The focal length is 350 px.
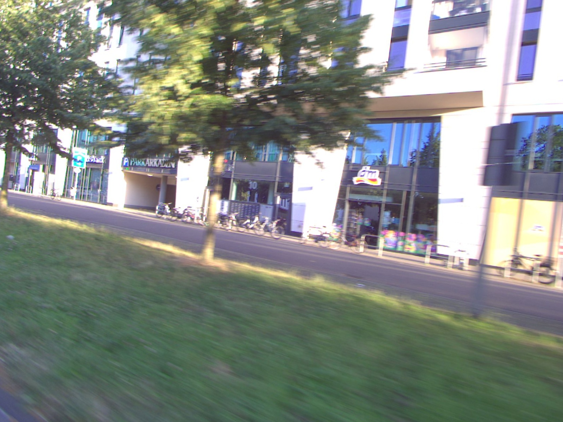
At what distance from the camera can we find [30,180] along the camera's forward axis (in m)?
39.1

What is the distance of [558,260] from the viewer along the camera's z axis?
14.7 m

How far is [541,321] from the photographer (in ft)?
22.0

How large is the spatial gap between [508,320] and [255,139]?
568 cm

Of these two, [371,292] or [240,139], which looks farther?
[240,139]

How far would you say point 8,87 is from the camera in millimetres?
11705

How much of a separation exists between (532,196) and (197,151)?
15.1 m

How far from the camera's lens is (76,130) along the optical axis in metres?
13.9

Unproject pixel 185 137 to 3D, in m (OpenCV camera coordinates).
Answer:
(-1.63, -1.19, 5.93)

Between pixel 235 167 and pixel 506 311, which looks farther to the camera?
pixel 235 167

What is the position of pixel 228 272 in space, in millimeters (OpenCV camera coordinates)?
(-1081, 1198, 7051)

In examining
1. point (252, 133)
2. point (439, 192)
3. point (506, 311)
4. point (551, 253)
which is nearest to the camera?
point (252, 133)

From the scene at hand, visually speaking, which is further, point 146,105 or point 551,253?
point 551,253

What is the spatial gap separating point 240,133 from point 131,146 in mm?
2205

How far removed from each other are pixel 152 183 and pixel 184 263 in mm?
29595

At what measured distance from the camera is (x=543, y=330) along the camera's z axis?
17.8 ft

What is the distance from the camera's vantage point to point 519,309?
782cm

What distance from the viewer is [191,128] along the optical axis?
629 cm

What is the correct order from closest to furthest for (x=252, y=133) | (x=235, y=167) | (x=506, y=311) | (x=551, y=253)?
(x=252, y=133) → (x=506, y=311) → (x=551, y=253) → (x=235, y=167)

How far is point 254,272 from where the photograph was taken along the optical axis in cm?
702

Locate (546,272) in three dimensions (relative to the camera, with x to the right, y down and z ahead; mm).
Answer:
(9462, 2116, 12297)

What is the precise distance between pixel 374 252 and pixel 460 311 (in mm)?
11071

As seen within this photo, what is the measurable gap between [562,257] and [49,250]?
15.4 metres
